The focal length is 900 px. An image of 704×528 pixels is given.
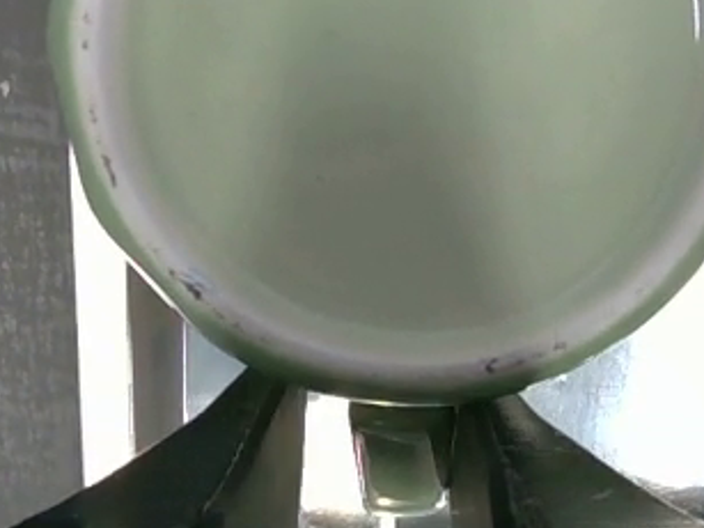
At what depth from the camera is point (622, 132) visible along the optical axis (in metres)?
0.09

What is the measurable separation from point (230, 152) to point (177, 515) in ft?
0.12

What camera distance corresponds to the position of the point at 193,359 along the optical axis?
194 mm

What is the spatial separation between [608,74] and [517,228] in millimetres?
18

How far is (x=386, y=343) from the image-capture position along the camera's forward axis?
0.318ft

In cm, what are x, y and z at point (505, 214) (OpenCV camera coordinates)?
(1.6, -0.5, 9.3)

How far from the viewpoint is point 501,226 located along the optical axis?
0.307ft

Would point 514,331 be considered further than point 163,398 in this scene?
No

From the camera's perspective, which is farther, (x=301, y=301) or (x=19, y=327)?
(x=19, y=327)

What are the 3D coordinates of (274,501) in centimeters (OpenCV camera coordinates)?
(-0.9, 2.7, 10.3)

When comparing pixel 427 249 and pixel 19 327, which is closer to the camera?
pixel 427 249

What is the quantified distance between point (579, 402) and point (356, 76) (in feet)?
0.42

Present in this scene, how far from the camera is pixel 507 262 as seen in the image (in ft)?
0.31

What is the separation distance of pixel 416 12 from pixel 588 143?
0.072ft

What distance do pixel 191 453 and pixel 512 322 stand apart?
1.47 inches

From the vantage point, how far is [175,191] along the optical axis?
0.305ft

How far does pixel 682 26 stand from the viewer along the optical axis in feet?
0.29

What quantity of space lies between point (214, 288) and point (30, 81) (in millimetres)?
104

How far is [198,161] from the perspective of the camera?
0.302 ft

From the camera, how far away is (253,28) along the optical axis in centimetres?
8.8

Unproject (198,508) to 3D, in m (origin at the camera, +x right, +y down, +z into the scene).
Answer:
(-0.014, 0.022, 0.081)
